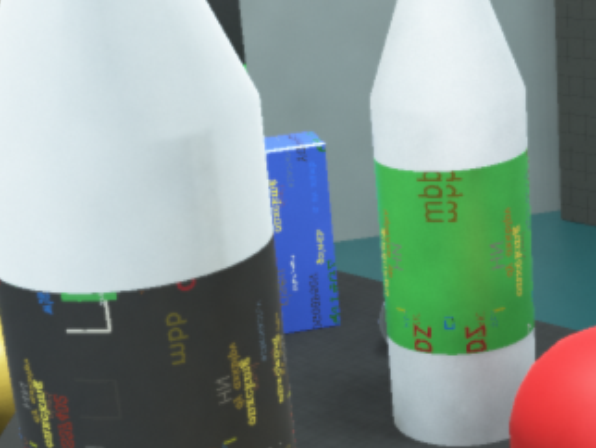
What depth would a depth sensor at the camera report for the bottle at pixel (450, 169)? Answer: Roughly 22.5 inches.
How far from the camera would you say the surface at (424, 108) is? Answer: Roughly 22.4 inches.
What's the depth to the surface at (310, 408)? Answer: Roughly 25.8 inches.
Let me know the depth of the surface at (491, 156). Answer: Roughly 22.6 inches.
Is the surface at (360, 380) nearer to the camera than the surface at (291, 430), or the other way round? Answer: The surface at (291, 430).
